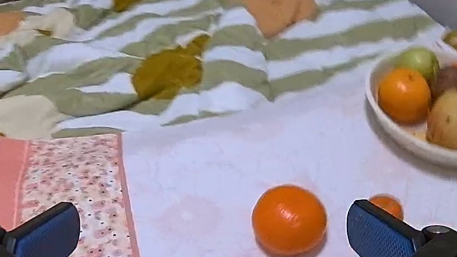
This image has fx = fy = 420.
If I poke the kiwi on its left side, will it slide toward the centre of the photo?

no

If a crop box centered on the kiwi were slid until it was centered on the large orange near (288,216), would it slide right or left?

left

